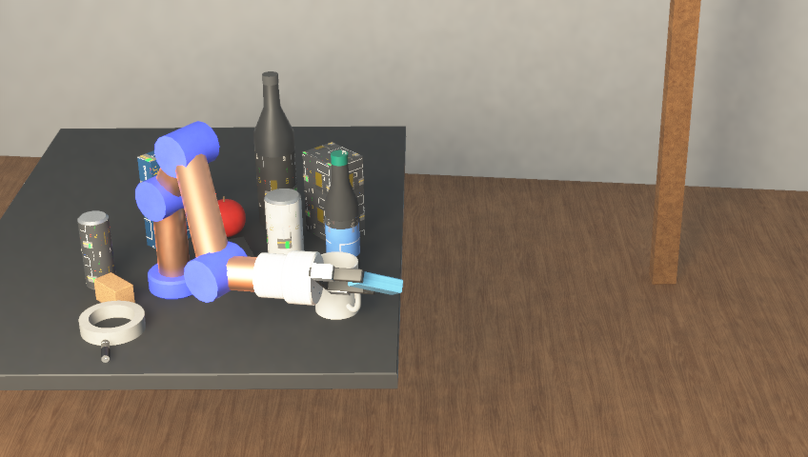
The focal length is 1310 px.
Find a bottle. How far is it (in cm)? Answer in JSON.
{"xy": [341, 209], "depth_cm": 227.5}
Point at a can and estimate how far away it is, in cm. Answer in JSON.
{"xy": [284, 221], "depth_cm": 235.8}
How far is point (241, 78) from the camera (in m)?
4.664
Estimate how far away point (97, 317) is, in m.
2.210
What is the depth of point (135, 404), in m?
3.429
